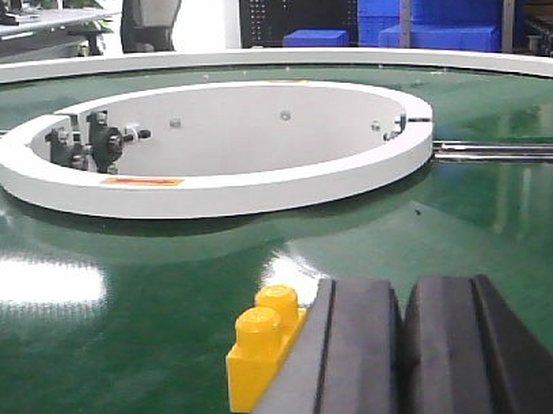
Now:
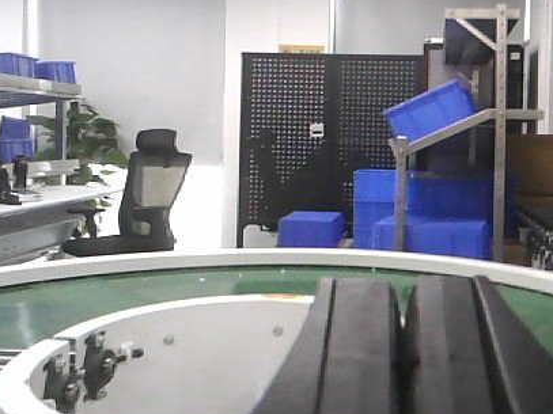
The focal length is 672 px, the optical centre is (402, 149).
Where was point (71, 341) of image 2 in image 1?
[72, 116]
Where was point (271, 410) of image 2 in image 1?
on the gripper
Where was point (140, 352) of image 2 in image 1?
[147, 133]
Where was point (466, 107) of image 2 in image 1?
out of view
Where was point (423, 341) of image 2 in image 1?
on the gripper
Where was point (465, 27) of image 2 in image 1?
out of view
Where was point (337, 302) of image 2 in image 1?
on the gripper
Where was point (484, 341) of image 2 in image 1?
on the gripper
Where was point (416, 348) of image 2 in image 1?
on the gripper
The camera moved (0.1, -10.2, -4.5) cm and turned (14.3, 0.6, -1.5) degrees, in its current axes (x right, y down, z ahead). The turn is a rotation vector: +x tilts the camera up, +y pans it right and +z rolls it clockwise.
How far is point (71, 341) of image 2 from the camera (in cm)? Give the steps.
In image 1: (72, 116)
Lens distortion: small
Without the rotation = (72, 116) rotated by (-14.3, -0.6, 1.5) degrees = (56, 277)
Disparity in y = 277 - 341 = -64 px
Pixels from centre = 277 - 149 = 128 px
Depth = (focal length * move down - pixels from centre * move ahead) / disparity = (672 * (-10.2) - 128 * (-4.5)) / (-64) = (-6854.4 - (-576)) / (-64) = -6278.4 / (-64) = 98.1 cm
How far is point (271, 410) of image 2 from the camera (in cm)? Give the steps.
In image 1: it moves with the camera, so can't triangulate
Depth ≈ 8.4 cm
